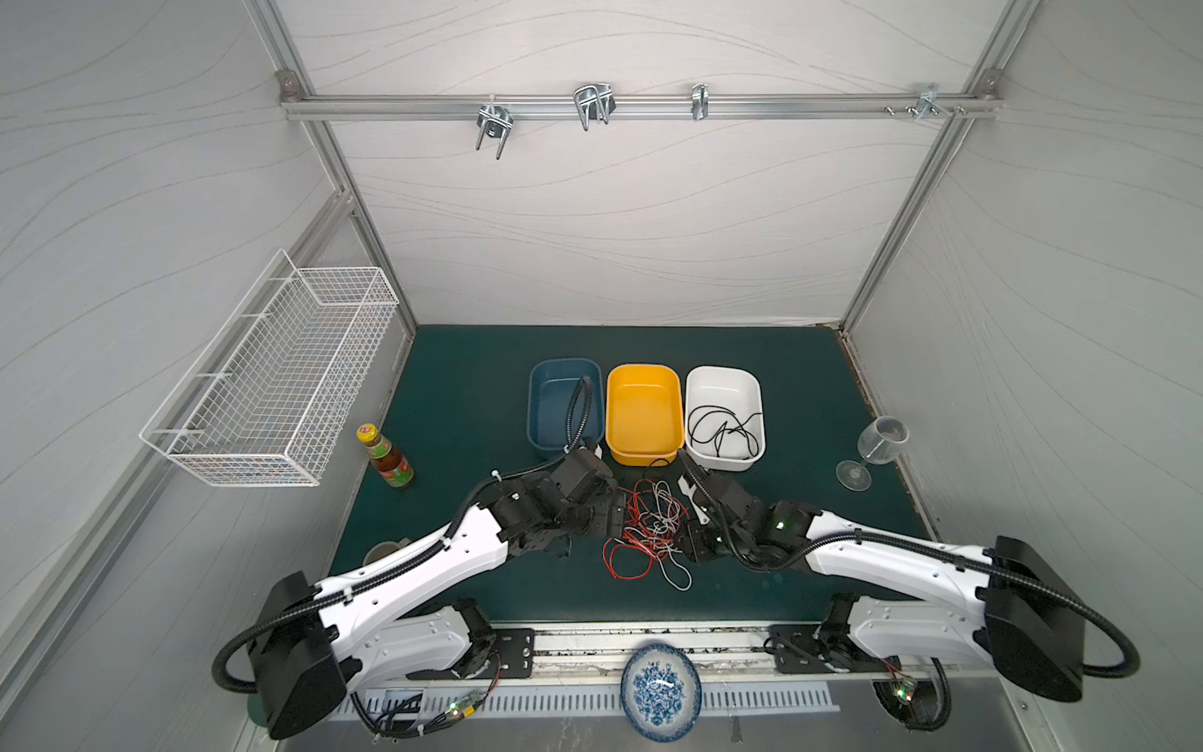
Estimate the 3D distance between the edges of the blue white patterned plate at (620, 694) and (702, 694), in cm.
12.2
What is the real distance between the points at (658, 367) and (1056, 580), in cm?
73.4
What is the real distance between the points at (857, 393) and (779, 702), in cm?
69.0
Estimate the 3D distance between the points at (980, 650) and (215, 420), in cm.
94.1
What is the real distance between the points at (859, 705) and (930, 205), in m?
0.948
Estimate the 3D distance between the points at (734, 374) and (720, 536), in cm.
51.5
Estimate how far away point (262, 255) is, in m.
0.739
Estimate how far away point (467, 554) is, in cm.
48.8
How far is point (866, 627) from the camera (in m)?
0.616
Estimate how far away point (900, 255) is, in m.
1.070
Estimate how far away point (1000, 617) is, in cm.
41.3
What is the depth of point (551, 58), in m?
0.778
